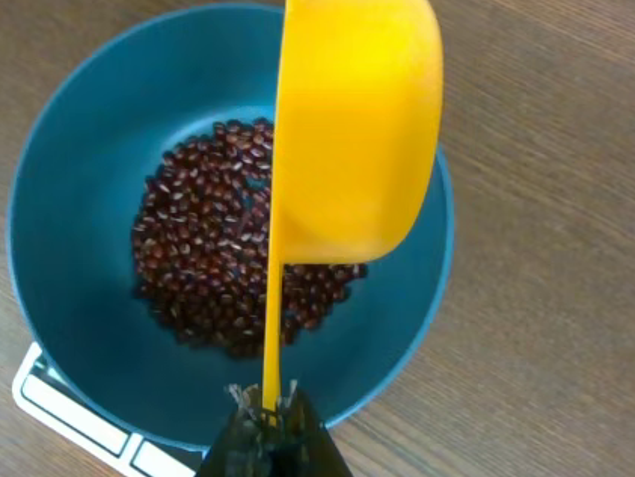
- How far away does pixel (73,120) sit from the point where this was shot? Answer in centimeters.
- 19.6 cm
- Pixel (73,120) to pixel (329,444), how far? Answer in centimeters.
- 18.0 cm
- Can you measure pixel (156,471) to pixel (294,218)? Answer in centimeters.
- 21.9 cm
